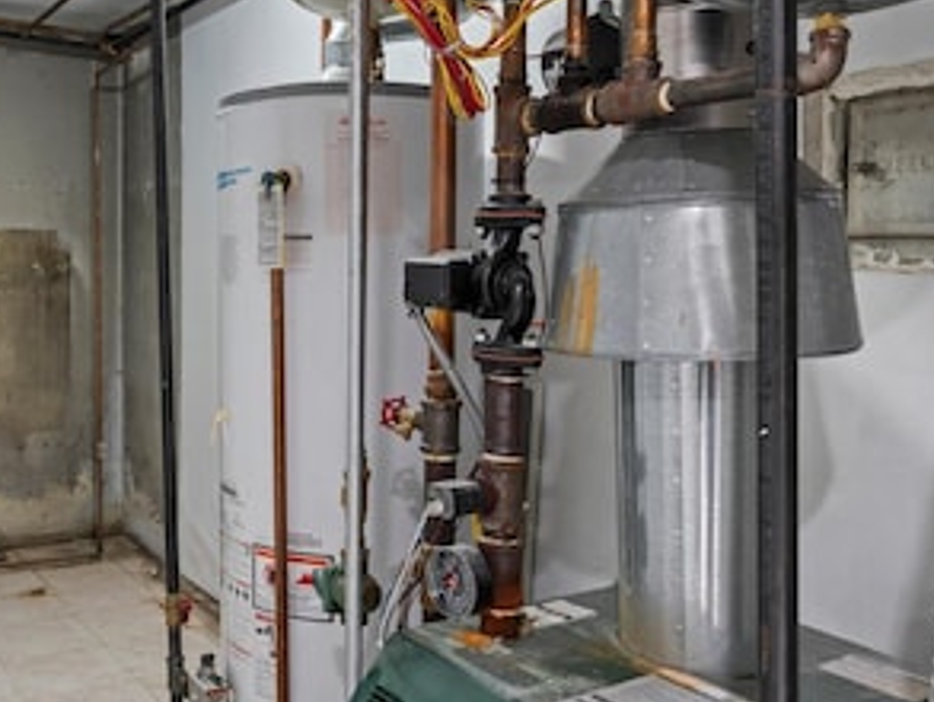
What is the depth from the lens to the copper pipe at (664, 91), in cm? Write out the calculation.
Edges: (525, 132), (850, 40)
Actual size across the line of sight ≈ 36.7 cm
Apparent size = √((850 − 525)² + (132 − 40)²) = 338 px
Focal length ≈ 1050 px
Distance = focal length × actual size / apparent size = 1050 × 36.7 / 338 = 114.0 cm
